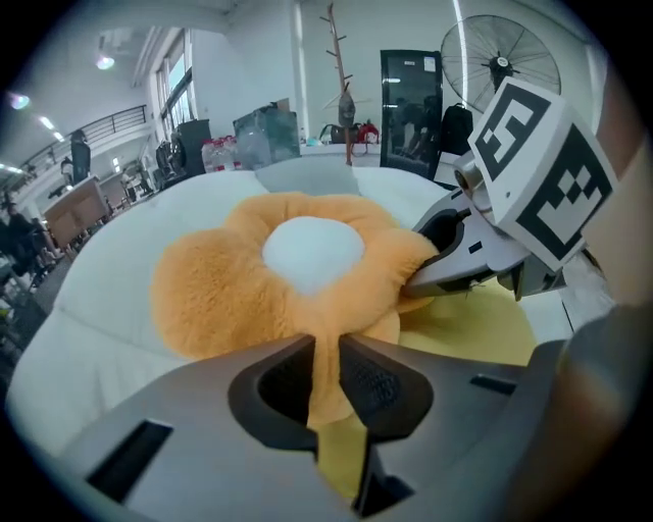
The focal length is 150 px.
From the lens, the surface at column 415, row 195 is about 12.8 in away.
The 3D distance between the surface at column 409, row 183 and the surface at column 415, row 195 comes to 2.1 in.
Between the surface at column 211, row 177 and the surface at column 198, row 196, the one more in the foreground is the surface at column 198, row 196.
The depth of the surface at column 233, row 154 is 60.8 in.
